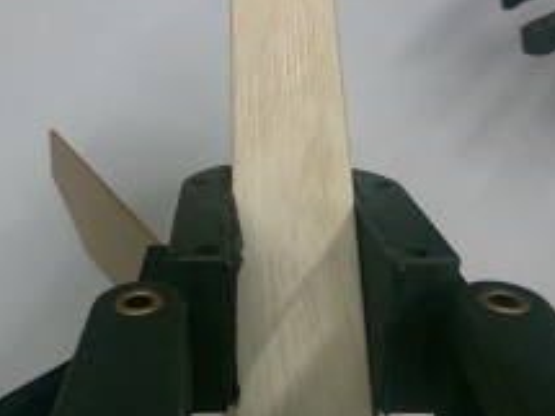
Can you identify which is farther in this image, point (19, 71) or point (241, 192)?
point (19, 71)

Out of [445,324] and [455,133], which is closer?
[445,324]

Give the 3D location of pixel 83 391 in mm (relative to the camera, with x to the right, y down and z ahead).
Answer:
(-22, 21, 61)

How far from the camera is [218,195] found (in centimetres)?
10.2

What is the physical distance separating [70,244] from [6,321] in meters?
0.055

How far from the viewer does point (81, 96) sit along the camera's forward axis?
35.7 cm

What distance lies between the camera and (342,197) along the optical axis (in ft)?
0.328

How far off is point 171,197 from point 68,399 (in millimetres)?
281

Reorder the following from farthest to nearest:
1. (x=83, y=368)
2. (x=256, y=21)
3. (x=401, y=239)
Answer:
(x=256, y=21)
(x=401, y=239)
(x=83, y=368)

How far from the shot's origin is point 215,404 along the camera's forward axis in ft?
0.284

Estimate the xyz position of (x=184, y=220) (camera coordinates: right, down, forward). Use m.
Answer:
(-0.016, 0.002, 0.094)

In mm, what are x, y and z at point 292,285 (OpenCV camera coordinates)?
(2, 13, 94)

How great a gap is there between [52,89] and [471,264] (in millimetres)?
284

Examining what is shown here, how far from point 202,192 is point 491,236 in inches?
11.51

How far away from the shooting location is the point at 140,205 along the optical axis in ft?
1.090

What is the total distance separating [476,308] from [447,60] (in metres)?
0.363

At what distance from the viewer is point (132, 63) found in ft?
1.220

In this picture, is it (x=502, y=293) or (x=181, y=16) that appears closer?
(x=502, y=293)

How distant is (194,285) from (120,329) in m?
0.014

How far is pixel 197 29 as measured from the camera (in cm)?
39.0

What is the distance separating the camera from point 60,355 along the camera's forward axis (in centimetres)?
29.1

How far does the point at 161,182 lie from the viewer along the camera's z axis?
0.340 meters

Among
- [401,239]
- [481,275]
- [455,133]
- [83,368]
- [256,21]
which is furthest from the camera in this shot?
[455,133]
